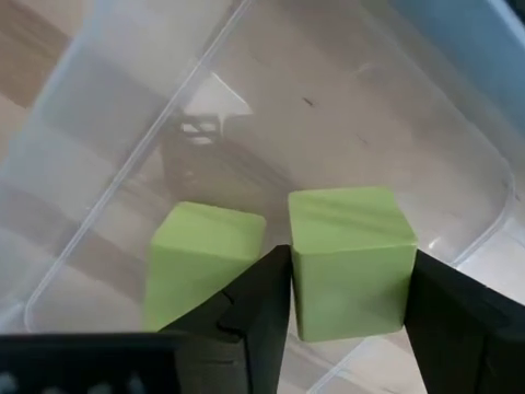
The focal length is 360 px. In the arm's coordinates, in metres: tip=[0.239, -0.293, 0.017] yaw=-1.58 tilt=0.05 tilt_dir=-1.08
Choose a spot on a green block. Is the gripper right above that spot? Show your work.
Green block: pixel (351, 268)
Going straight down, the gripper lands at: (347, 258)
Gap right in the image ≈ -0.002 m
Gap up in the image ≈ 0.009 m, after correcting for the viewing angle (in raw pixels, the point is below the landing spot)
Image right, in the arm's axes = (cos(yaw), sin(yaw)) = (cos(-1.58), sin(-1.58)) = (-0.009, -1.000)
Image up, in the arm's axes = (-sin(yaw), cos(yaw)) = (1.000, -0.009)
Move = gap right * image right + gap up * image up = -0.002 * (-0.009, -1.000) + 0.009 * (1.000, -0.009) = (0.009, 0.002) m
Target = tip + move = (0.239, -0.293) + (0.009, 0.002) = (0.248, -0.291) m
Length of the move = sqrt(0.009^2 + 0.002^2) = 0.009 m
Lined up (within 0.02 m)? 0.009 < 0.02, so yes
